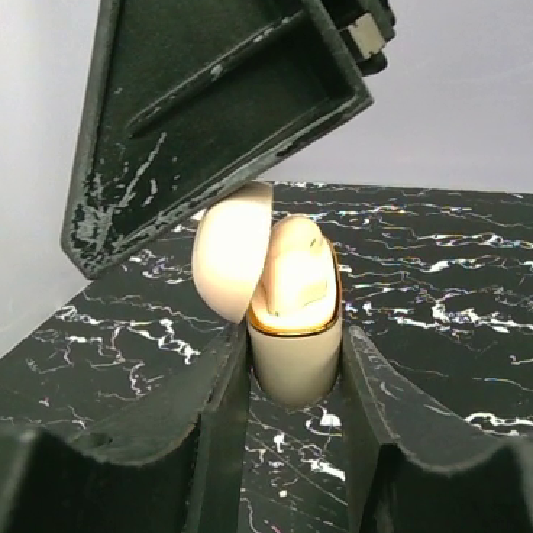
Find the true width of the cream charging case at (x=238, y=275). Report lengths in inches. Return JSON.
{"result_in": 1.1}

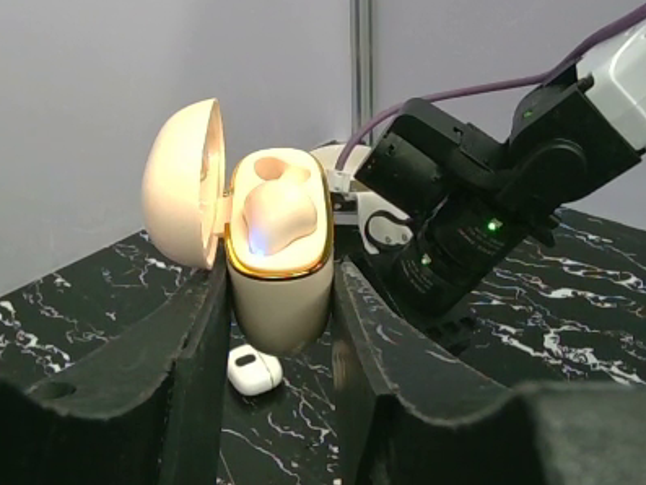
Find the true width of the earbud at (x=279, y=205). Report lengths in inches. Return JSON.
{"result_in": 0.5}

